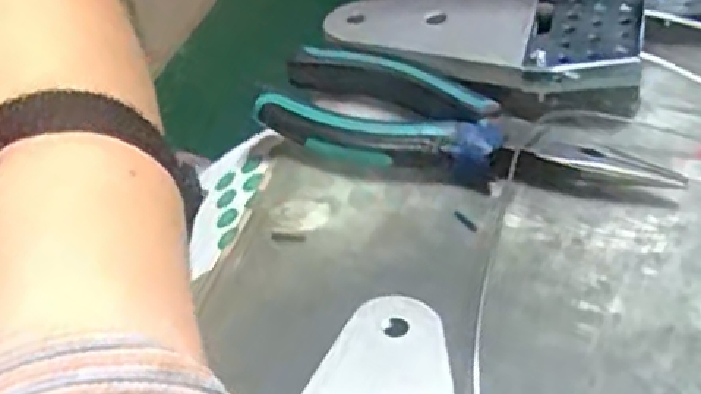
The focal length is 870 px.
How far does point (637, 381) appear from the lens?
0.866 feet

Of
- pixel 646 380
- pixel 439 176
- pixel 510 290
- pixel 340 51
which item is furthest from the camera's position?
pixel 340 51

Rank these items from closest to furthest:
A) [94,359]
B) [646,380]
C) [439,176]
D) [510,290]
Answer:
[94,359] → [646,380] → [510,290] → [439,176]

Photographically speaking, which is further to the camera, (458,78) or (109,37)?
(458,78)

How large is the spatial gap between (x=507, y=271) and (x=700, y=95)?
12.3 cm

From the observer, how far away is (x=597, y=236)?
0.306m

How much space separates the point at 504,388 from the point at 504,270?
0.157 feet

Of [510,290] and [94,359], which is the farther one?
[510,290]

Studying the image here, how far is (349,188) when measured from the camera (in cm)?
32.5

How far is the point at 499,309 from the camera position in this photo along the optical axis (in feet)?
0.936

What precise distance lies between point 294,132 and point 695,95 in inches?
6.45

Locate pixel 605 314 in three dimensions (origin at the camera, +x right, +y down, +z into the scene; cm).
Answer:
(8.5, 3.9, 28.2)

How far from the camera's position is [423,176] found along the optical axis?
1.071ft

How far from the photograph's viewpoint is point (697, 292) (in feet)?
0.933

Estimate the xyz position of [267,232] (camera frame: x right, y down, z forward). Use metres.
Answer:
(-0.029, 0.013, 0.311)

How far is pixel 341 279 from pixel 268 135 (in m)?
0.086

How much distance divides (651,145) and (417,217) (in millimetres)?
100

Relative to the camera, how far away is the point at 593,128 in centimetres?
33.6

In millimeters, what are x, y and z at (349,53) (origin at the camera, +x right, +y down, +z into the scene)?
(0, -59, 359)

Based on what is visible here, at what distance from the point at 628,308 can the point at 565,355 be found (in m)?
0.029

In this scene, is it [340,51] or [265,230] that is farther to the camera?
[340,51]

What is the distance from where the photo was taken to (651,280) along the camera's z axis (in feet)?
0.951

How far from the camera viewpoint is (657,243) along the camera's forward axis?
302 millimetres
